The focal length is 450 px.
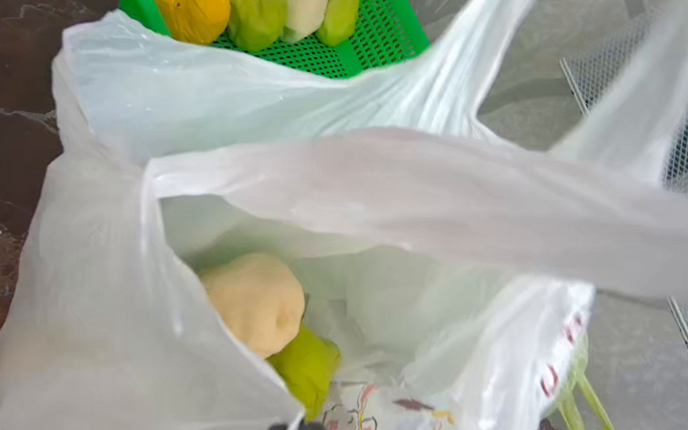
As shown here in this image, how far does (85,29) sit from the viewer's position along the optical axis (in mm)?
162

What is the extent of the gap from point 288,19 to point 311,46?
0.09 meters

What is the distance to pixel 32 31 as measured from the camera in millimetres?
316

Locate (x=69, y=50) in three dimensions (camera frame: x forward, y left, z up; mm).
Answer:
(157, 105, 59)

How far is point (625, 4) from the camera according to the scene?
60.5 centimetres

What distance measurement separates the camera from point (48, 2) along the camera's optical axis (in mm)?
330

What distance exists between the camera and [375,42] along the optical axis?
0.58 metres

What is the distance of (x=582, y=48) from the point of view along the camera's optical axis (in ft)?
2.11

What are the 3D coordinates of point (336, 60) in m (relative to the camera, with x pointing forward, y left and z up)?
(0.575, 0.013, 0.189)

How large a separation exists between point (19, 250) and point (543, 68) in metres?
0.68

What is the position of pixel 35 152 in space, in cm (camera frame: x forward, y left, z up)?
(29.4, 22.0, 4.2)

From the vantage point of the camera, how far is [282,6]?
434 millimetres

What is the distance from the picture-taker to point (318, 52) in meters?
0.55

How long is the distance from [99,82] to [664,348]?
727mm

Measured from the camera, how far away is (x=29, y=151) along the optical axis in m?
0.29
